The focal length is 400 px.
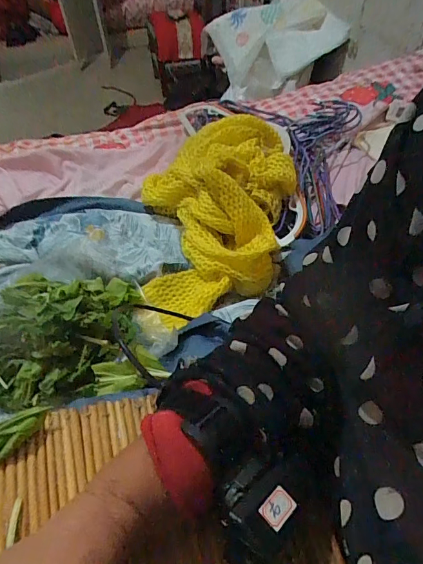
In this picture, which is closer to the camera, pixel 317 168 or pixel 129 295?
pixel 129 295

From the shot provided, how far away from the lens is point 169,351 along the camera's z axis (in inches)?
16.80

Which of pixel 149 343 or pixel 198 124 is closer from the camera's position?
pixel 149 343

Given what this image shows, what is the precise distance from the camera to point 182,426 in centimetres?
23.4

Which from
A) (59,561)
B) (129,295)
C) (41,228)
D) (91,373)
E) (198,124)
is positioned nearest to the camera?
(59,561)

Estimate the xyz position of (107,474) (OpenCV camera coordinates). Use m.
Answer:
(-0.057, 0.106, 0.218)

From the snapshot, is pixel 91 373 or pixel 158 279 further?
pixel 158 279

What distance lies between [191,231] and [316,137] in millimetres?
312

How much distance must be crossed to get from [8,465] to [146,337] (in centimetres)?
18.8

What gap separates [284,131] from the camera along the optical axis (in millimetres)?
680

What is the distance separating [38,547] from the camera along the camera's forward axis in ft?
0.603

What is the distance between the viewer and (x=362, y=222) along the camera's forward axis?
0.228 metres

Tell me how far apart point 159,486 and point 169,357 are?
20.6 centimetres

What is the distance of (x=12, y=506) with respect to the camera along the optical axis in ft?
0.825

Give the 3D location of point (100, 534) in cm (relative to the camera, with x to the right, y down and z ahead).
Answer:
(-5.4, 12.3, 19.2)

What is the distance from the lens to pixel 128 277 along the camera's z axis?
0.504 metres

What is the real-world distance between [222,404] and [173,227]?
38.6 cm

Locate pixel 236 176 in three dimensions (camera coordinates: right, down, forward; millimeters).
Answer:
(36, -151, 565)

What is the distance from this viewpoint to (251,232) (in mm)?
549

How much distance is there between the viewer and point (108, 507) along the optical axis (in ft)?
0.664

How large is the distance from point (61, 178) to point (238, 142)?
337mm

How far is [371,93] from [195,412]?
2.842ft

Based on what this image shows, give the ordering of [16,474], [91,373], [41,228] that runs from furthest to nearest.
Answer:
1. [41,228]
2. [91,373]
3. [16,474]
